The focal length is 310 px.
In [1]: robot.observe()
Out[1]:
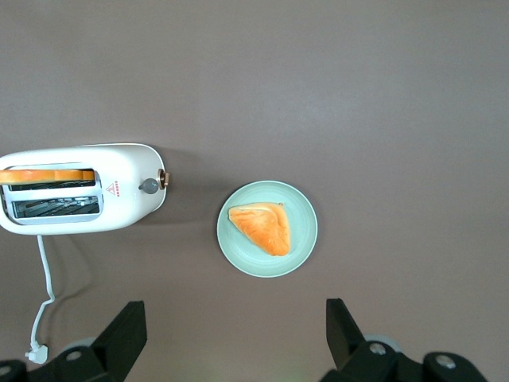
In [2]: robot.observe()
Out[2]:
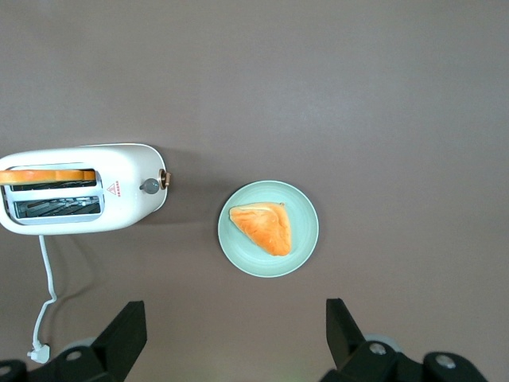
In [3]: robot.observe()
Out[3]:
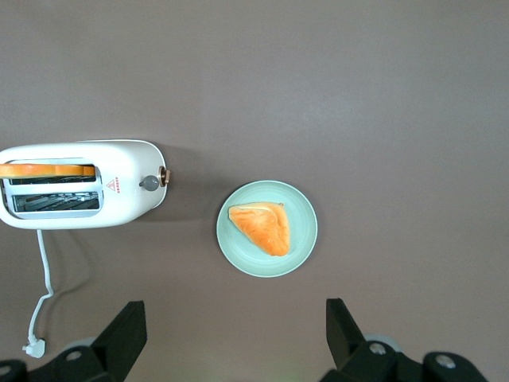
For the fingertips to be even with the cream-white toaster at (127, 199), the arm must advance 11.9 inches.
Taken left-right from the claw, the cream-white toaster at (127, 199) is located 7.4 inches to the left.
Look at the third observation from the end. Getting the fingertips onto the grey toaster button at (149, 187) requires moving 6.2 inches to the left, 0.8 inches up and 12.4 inches forward.
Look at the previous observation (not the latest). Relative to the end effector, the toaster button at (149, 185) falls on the left.
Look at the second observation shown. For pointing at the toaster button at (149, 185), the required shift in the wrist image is up.
